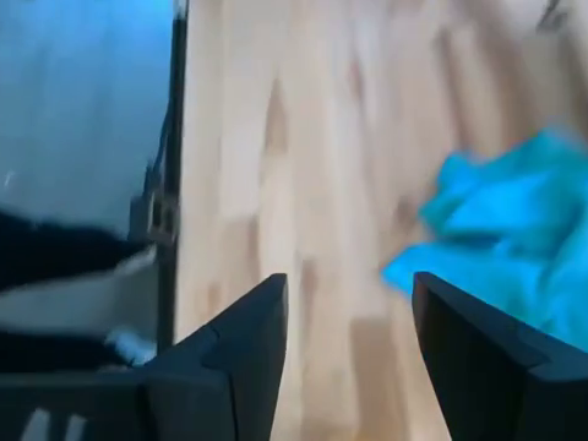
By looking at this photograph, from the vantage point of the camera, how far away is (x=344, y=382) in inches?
14.31

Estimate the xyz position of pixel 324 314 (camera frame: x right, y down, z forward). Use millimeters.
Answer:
(30, 91, 387)

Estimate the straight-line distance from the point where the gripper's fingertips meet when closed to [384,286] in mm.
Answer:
286

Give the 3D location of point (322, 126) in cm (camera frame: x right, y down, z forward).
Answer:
(3.4, -10.7, 45.6)

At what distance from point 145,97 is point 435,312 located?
1.80 metres

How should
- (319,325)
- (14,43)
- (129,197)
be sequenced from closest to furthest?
(319,325) < (129,197) < (14,43)

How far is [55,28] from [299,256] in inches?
84.09

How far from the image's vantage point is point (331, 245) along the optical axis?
16.03 inches

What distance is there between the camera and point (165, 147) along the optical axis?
49.8 centimetres

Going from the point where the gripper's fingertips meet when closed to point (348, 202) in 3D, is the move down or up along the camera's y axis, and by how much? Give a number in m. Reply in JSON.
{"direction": "up", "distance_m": 0.037}

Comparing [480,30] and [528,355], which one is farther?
[480,30]

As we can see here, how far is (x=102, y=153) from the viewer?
5.390ft

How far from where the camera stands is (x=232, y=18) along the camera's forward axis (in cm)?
54.2

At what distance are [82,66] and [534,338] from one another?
2.14 meters

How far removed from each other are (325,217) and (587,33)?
12.56 inches

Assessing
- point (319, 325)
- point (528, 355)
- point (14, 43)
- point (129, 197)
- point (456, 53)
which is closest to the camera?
point (528, 355)

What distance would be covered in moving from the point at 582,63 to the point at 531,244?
0.672 ft

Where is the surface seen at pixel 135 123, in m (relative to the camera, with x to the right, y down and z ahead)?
(-0.642, -0.395, 1.651)

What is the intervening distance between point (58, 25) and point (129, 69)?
54.2 cm

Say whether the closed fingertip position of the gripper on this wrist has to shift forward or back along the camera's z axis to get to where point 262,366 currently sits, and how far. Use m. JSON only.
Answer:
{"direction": "back", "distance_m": 0.032}

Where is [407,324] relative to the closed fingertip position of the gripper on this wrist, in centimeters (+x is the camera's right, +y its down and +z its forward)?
(8.9, 7.8, 25.8)

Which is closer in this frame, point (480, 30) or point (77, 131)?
point (480, 30)

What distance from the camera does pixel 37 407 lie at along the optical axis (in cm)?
3.7

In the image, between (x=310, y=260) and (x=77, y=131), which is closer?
(x=310, y=260)

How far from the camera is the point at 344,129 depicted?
0.45 meters

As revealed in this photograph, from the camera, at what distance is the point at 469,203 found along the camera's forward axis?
36.2 centimetres

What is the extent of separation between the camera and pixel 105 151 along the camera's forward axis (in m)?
1.64
